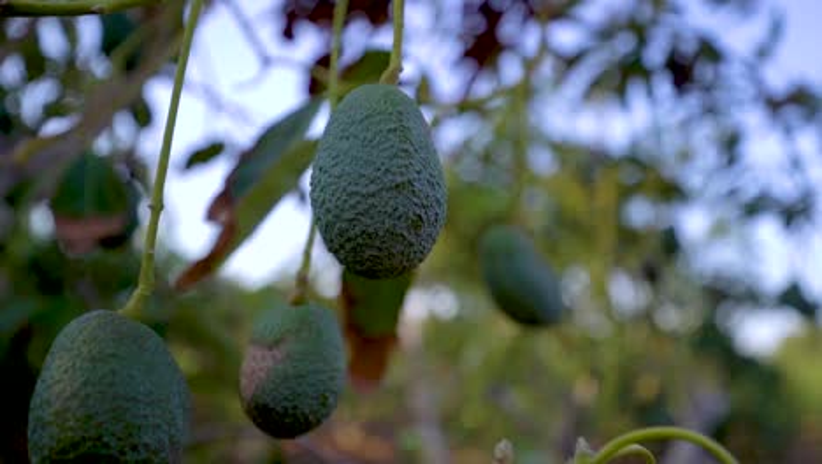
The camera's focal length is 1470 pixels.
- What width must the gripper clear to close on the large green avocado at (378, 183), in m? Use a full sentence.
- The span of the large green avocado at (378, 183) from edge to edge is 0.062m.
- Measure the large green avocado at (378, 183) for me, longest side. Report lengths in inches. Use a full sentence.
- The true length of the large green avocado at (378, 183), not its pixel size, is 3.6in.
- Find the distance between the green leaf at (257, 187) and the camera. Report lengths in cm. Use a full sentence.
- From the lens, the green leaf at (257, 187) is about 85.5cm away.
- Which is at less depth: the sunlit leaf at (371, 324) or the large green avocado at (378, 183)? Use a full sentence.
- The sunlit leaf at (371, 324) and the large green avocado at (378, 183) differ in depth, and the closer of them is the large green avocado.
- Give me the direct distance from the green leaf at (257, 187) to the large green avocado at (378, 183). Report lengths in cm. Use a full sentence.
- The distance separating the green leaf at (257, 187) and the large green avocado at (378, 183) is roughly 19.0cm.
